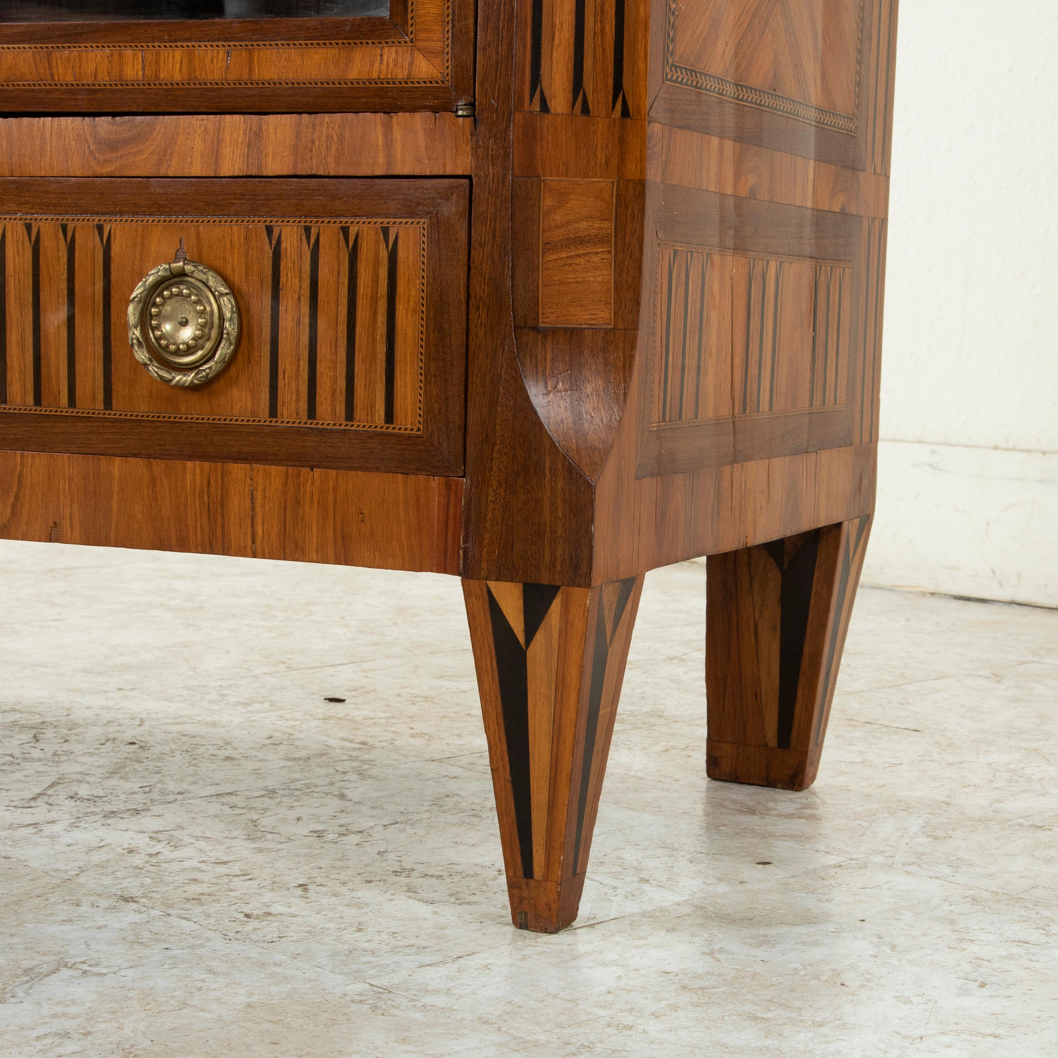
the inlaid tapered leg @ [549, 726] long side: 15 centimetres
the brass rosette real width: 5 centimetres
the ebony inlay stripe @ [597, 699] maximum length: 13 centimetres
